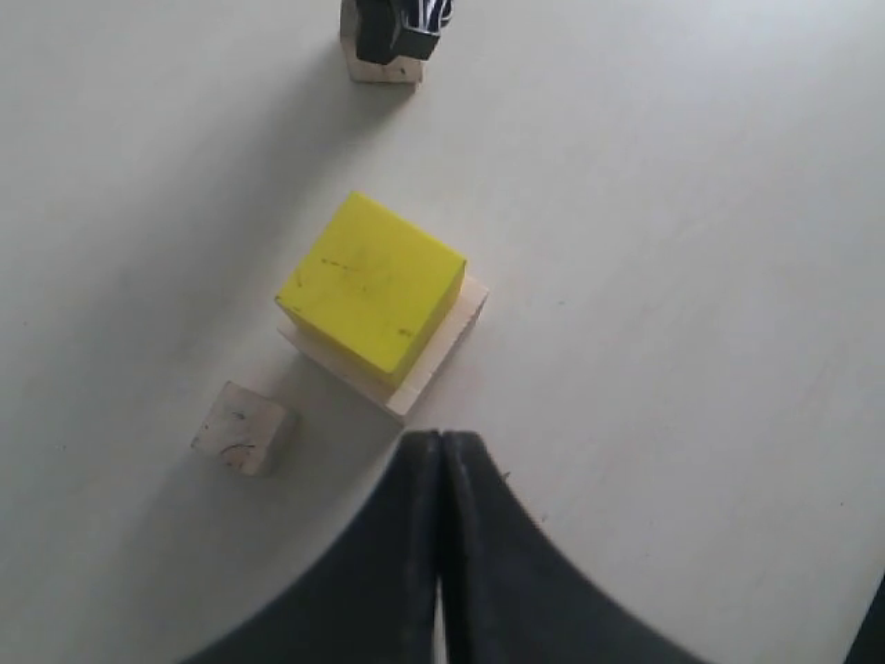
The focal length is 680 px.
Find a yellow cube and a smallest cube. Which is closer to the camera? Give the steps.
Yellow cube: at (376, 284), depth ≈ 28.5 cm
Smallest cube: at (246, 428), depth ≈ 36.9 cm
Comparison: 28.5 < 36.9
Answer: yellow cube
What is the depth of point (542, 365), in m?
0.421
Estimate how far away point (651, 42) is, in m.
0.477
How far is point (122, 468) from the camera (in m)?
0.399
